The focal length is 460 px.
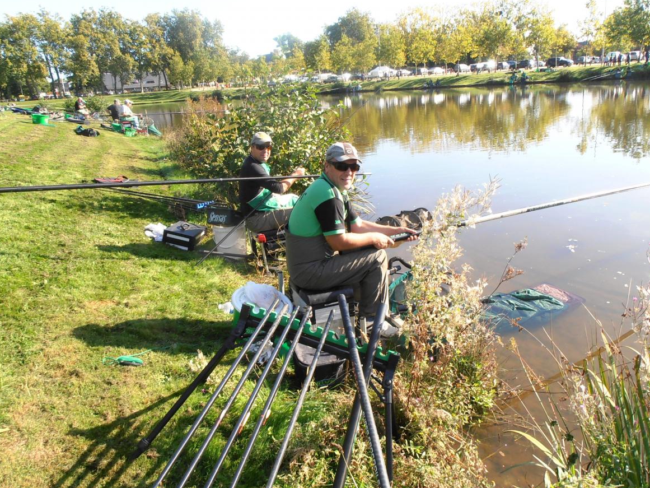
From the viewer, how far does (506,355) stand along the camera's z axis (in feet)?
14.1

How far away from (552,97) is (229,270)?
29.8 meters

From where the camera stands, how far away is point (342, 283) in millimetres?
3518

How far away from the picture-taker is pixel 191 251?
19.6 ft

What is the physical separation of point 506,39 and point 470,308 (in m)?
57.8

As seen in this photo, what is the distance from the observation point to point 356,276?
3.50m

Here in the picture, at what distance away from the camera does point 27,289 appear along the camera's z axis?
427 cm

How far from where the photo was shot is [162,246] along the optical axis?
6.09 meters

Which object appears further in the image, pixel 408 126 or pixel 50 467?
pixel 408 126

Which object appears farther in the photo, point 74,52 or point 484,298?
point 74,52

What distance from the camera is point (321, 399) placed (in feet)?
10.6

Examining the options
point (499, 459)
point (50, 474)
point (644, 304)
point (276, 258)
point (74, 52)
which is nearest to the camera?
point (644, 304)

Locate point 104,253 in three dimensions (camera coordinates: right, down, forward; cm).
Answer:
(-263, 11, 550)

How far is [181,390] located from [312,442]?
107 centimetres

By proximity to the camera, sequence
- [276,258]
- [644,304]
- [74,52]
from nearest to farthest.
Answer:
[644,304]
[276,258]
[74,52]

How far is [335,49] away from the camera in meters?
62.2

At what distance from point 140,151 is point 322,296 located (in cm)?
1284

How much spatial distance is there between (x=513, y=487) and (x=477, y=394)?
28.8 inches

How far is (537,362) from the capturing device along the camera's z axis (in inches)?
164

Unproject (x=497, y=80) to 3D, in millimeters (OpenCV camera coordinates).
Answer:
(16621, -15769, 43903)

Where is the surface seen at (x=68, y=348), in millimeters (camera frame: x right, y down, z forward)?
(-1960, 797, 3524)

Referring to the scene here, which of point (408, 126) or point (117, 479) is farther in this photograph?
point (408, 126)

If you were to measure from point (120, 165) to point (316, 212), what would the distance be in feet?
31.4
